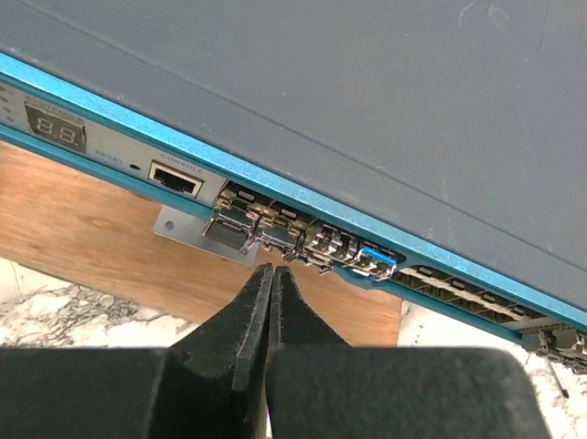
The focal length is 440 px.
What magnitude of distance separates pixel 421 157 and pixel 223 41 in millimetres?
72

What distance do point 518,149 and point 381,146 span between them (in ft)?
0.213

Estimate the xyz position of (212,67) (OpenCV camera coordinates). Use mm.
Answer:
(-23, -43, 122)

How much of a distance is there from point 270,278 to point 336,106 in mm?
57

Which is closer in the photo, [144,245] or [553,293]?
[553,293]

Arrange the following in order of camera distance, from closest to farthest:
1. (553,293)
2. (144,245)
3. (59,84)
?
(59,84) → (553,293) → (144,245)

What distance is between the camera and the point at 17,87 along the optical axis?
10.2cm

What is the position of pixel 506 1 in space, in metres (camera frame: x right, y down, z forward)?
(0.099, -0.101, 0.200)

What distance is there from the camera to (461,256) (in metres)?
0.134

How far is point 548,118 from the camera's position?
180mm

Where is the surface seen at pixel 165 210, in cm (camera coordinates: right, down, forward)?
(-12.2, -0.9, 41.4)

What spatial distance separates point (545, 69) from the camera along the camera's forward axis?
0.193 meters

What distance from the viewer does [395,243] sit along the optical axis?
0.414 feet

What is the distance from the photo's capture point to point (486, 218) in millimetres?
144

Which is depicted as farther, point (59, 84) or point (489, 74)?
point (489, 74)

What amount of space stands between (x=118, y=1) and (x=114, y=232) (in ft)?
0.997

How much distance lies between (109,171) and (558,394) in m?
0.579

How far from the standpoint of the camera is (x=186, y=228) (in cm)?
41.4

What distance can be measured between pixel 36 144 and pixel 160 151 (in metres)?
0.043

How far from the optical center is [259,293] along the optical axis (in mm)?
114

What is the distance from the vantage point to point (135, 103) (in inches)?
4.29

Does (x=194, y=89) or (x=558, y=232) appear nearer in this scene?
(x=194, y=89)

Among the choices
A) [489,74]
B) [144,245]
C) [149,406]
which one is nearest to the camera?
[149,406]
